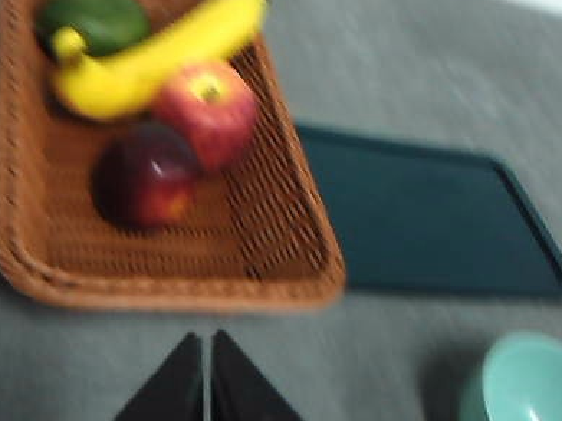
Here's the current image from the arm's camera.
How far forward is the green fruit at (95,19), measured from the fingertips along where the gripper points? around 0.355 meters
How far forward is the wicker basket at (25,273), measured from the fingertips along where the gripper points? around 0.164 meters
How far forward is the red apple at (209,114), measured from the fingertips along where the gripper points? around 0.292 meters
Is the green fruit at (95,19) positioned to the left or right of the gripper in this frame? left
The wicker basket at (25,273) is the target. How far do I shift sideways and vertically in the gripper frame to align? left 0.085 meters / down 0.068 meters
